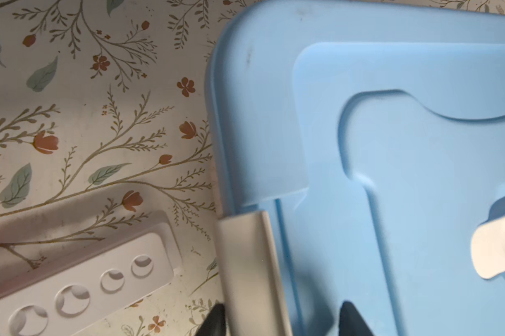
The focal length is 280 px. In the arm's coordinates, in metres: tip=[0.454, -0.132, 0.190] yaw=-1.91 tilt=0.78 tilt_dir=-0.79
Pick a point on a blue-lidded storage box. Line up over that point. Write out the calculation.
Blue-lidded storage box: pixel (443, 152)
Spot straight below the gripper: (280, 321)
Gap right in the picture ≈ 0.083 m
Gap up in the picture ≈ 0.061 m
Picture right, in the arm's axes = (cos(yaw), sin(yaw)) = (cos(-1.91), sin(-1.91)) = (-0.333, -0.943)
Picture up, in the arm's axes = (-sin(yaw), cos(yaw)) = (0.943, -0.333)
Move = gap right * picture right + gap up * picture up = 0.083 * (-0.333, -0.943) + 0.061 * (0.943, -0.333) = (0.030, -0.099) m
New position = tip + move = (0.454, -0.132) + (0.030, -0.099) = (0.484, -0.231) m
Distance to move = sqrt(0.030^2 + (-0.099)^2) = 0.103 m
Lined up already (within 0.02 m)? 0.103 >= 0.02, so no
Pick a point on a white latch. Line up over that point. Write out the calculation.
White latch: pixel (250, 277)
Spot straight below the gripper: (280, 321)
Gap right in the picture ≈ -0.013 m
Gap up in the picture ≈ 0.015 m
Picture right, in the arm's axes = (cos(yaw), sin(yaw)) = (cos(-1.91), sin(-1.91)) = (-0.333, -0.943)
Picture up, in the arm's axes = (-sin(yaw), cos(yaw)) = (0.943, -0.333)
Move = gap right * picture right + gap up * picture up = -0.013 * (-0.333, -0.943) + 0.015 * (0.943, -0.333) = (0.018, 0.007) m
New position = tip + move = (0.454, -0.132) + (0.018, 0.007) = (0.472, -0.125) m
Distance to move = sqrt(0.018^2 + 0.007^2) = 0.019 m
Lined up already (within 0.02 m)? 0.019 < 0.02, so yes
